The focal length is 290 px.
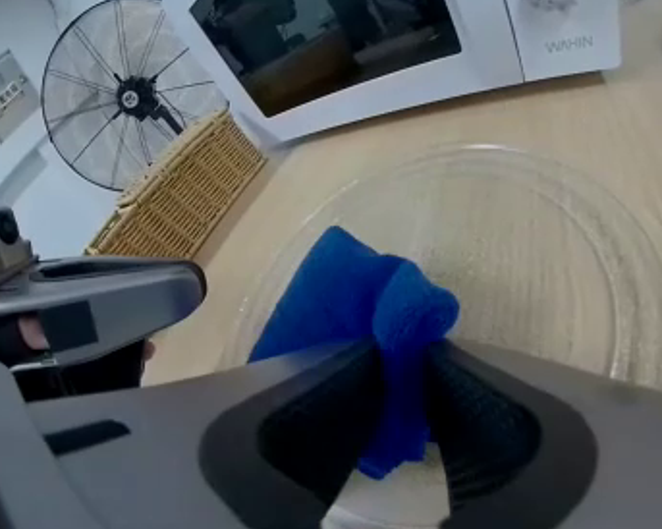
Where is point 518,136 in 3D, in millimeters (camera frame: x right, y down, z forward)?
(133, -90, 167)

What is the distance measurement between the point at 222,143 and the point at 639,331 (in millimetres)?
441

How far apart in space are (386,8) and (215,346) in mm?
301

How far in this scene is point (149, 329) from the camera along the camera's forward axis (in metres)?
0.134

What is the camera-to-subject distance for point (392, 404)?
11.2cm

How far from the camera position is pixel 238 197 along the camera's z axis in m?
0.395

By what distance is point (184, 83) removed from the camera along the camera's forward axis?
1.520m

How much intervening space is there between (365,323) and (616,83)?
26.1 centimetres

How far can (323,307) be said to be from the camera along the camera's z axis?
0.429 ft

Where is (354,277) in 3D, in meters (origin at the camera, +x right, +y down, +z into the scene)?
(0.009, 0.005, 0.123)

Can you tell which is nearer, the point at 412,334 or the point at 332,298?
the point at 412,334

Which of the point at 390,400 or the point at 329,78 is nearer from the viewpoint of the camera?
the point at 390,400

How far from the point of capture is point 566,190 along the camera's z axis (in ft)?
0.405

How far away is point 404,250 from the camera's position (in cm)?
17.2

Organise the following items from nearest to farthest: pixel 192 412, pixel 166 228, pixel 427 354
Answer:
pixel 192 412
pixel 427 354
pixel 166 228

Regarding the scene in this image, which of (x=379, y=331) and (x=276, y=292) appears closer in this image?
(x=379, y=331)

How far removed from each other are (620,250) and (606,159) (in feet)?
0.221

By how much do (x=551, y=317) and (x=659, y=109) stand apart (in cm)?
17.6

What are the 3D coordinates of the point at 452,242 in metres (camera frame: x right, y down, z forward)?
(0.067, -0.011, 0.154)

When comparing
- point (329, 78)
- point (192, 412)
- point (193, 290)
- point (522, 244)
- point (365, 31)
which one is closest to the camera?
point (192, 412)

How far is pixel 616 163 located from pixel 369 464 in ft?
0.663

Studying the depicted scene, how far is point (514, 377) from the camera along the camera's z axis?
0.070 meters

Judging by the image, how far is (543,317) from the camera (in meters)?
0.104
